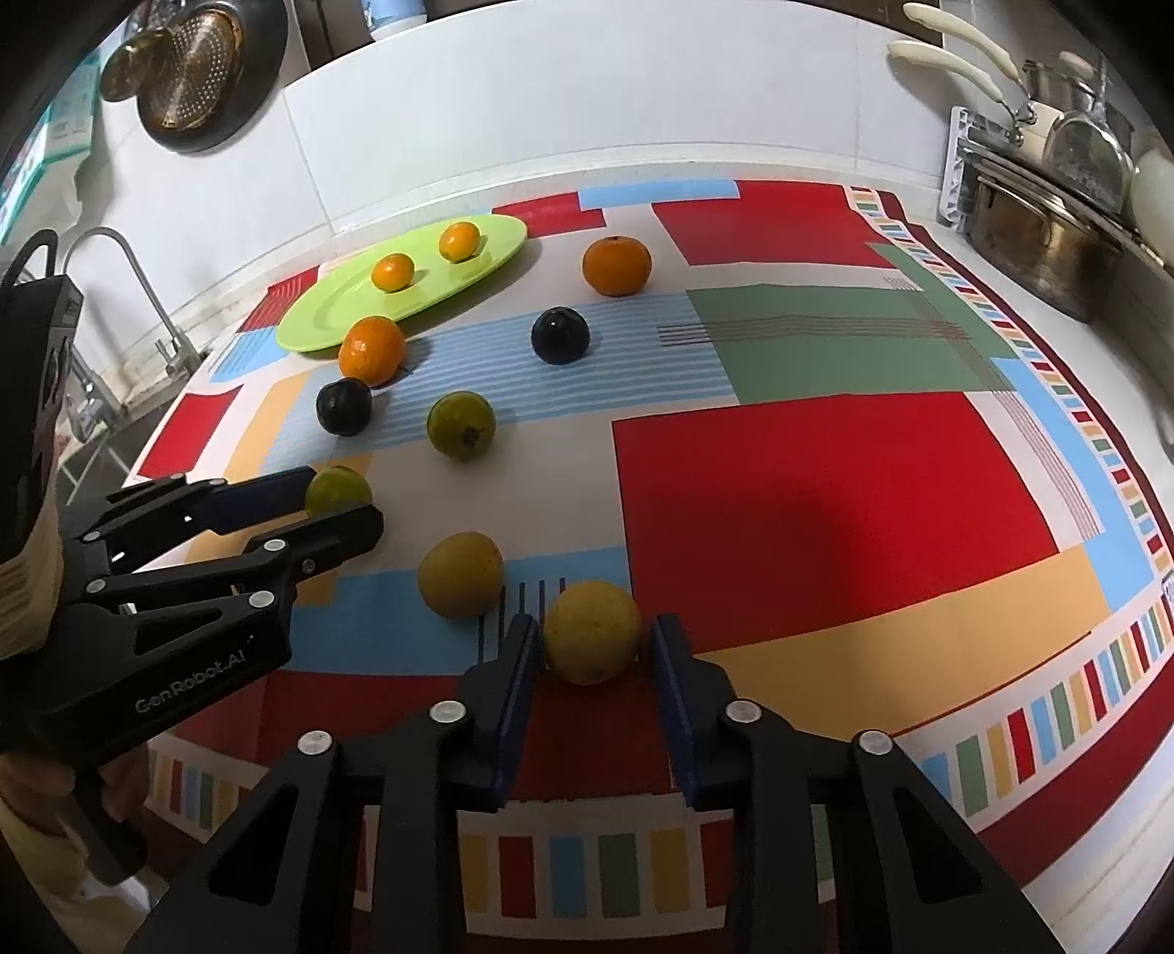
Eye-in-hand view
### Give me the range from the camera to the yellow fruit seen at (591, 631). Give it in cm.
Around 10.5 cm.

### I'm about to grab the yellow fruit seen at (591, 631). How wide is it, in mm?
That'd be about 25 mm.

